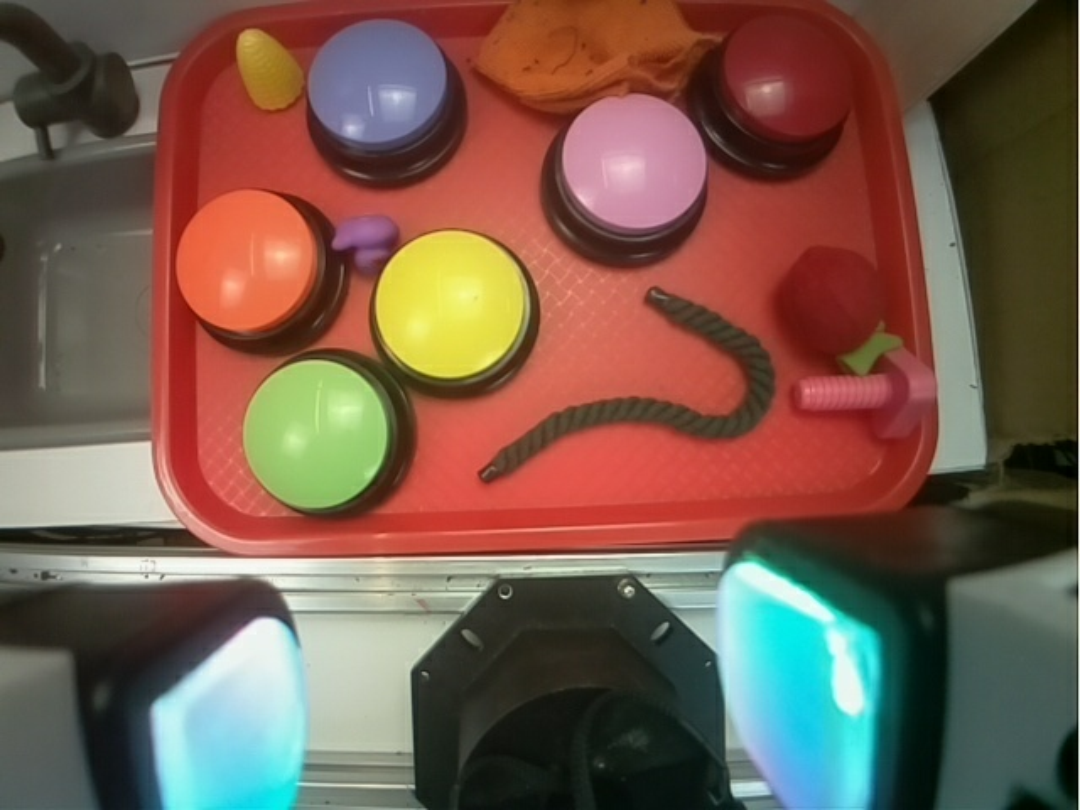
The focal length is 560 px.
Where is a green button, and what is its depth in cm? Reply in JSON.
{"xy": [319, 434], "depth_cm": 26.0}
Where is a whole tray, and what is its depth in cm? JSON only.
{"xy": [557, 490], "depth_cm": 30.2}
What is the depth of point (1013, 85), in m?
0.270
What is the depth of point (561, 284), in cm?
30.8
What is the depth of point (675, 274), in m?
0.308
